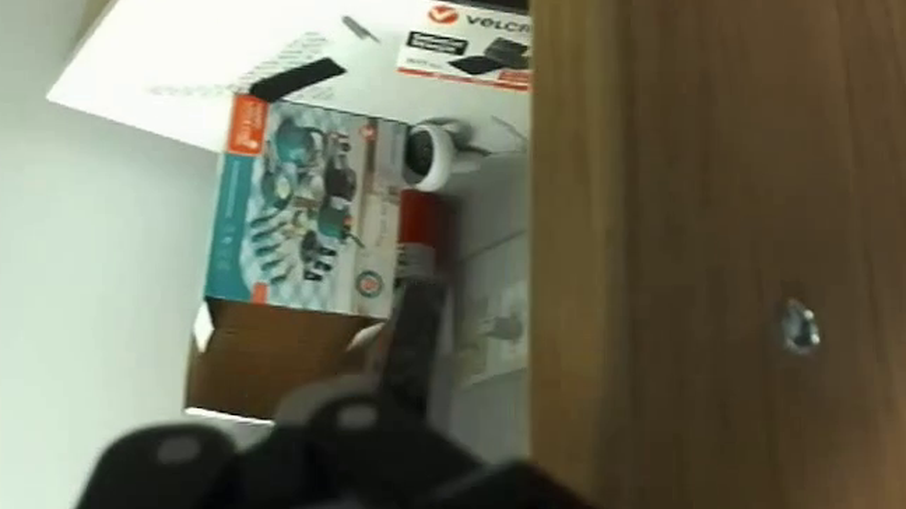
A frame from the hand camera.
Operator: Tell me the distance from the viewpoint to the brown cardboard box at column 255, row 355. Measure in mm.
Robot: Roughly 1272 mm.
